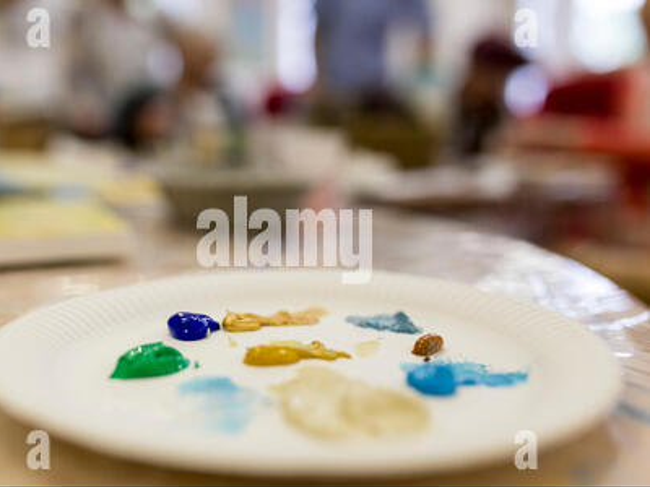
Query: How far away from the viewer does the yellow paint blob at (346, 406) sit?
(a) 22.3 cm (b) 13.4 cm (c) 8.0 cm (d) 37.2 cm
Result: d
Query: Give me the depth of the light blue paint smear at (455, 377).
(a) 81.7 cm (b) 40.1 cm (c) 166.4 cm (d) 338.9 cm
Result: b
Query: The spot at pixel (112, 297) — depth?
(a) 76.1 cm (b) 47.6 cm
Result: b
